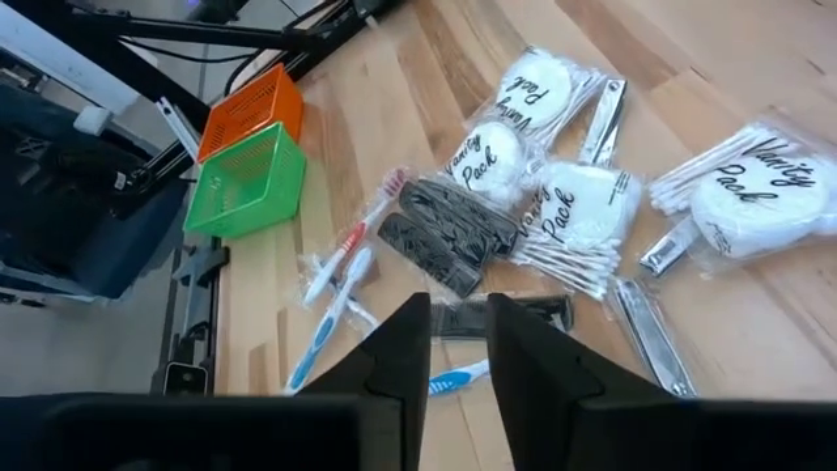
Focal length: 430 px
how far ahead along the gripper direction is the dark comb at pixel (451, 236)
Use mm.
244
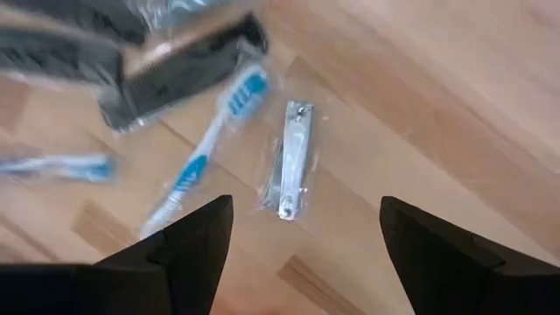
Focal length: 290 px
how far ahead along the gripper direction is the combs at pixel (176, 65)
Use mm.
94
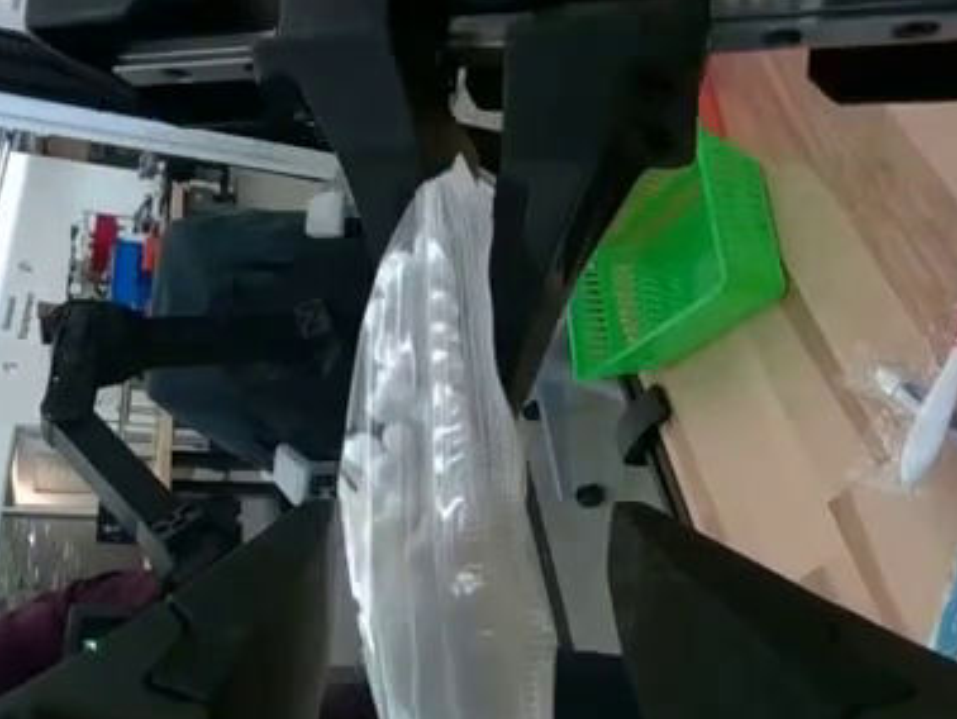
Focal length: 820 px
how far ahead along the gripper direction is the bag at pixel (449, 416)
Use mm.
12
